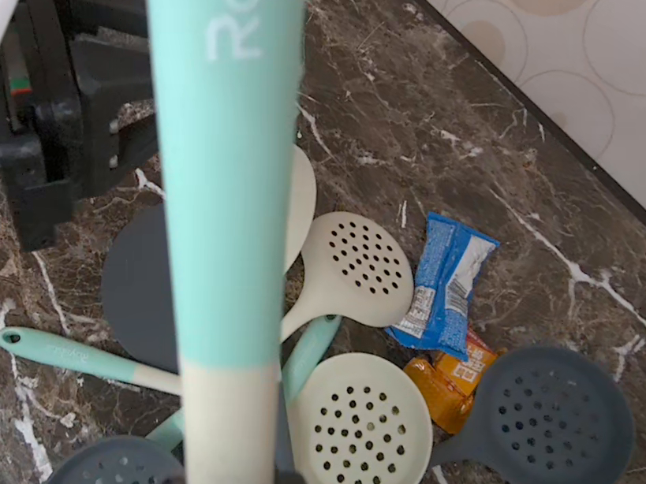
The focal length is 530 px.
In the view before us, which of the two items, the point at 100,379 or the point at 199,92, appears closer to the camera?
the point at 199,92

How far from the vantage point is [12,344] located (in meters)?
0.37

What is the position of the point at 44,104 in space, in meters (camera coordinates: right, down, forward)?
(-0.088, -0.040, 0.152)

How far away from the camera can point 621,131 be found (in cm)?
57.9

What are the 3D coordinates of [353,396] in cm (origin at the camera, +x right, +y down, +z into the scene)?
(1.9, 10.6, 41.6)

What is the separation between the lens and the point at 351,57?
557 millimetres

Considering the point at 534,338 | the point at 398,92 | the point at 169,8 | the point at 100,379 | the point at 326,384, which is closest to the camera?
the point at 169,8

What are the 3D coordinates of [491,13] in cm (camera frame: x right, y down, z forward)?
(17.7, -23.5, 60.0)

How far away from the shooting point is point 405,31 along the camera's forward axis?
0.59m

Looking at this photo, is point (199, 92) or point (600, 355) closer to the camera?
point (199, 92)

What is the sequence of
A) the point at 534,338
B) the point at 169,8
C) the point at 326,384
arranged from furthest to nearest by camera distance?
1. the point at 534,338
2. the point at 326,384
3. the point at 169,8

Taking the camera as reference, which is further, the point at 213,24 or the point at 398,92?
the point at 398,92

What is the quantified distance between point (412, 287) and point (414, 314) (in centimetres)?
2.5

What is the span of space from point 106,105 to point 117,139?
0.03 m

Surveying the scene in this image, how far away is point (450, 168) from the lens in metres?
0.54

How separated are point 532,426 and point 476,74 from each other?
0.33m

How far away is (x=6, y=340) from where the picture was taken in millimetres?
373

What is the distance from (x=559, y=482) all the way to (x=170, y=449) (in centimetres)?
28.3

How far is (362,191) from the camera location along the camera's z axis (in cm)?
50.2

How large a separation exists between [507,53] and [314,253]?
1.137ft

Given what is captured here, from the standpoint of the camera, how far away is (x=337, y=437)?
405 mm

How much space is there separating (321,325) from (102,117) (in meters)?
0.29

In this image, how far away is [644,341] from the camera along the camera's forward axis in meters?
0.52
